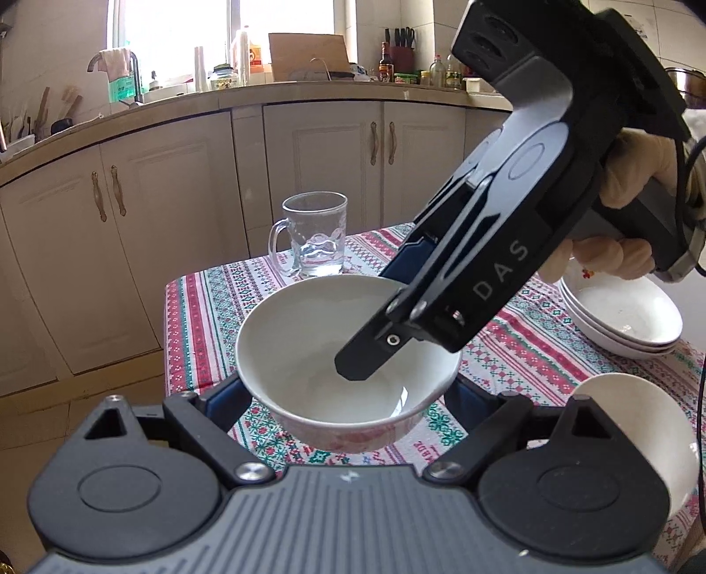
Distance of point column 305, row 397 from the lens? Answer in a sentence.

Along the camera's viewing axis, point column 305, row 397 is 0.178 m out.

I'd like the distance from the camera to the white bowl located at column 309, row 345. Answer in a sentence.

The camera sees the white bowl located at column 309, row 345 at a depth of 0.192 m.

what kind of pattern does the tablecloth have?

it has colorful decorative stripes in pink, teal and white with small geometric and floral-looking designs.

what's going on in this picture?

a gripper holds a white bowl above a table with a patterned cloth in a kitchen, while a gloved hand holds a black device marked "DAS" and other dishes and a glass mug sit on the table.

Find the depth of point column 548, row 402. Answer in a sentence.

The camera's distance to point column 548, row 402 comes out to 0.239 m.

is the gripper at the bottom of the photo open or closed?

partly open, with its jaws around a bowl

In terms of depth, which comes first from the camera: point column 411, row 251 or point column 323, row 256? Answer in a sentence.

Comparing how far point column 411, row 251 and point column 323, row 256 are from the camera, the nearer is point column 411, row 251.

